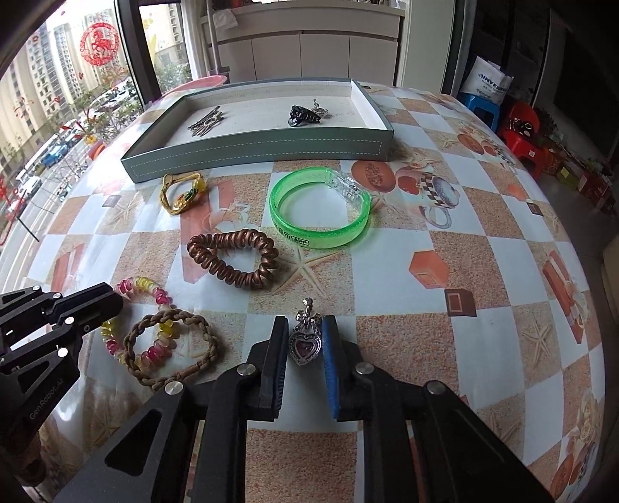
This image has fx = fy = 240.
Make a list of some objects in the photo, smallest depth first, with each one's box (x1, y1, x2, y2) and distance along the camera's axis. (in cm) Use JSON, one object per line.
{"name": "brown spiral hair tie", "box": [187, 229, 279, 289], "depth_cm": 13.5}
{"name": "green plastic bracelet", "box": [269, 167, 371, 249], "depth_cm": 17.4}
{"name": "gold bracelet", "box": [159, 173, 207, 216], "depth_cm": 18.8}
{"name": "black hair clip", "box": [288, 105, 321, 127], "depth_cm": 23.6}
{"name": "gray shallow box", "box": [121, 79, 393, 183], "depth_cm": 24.9}

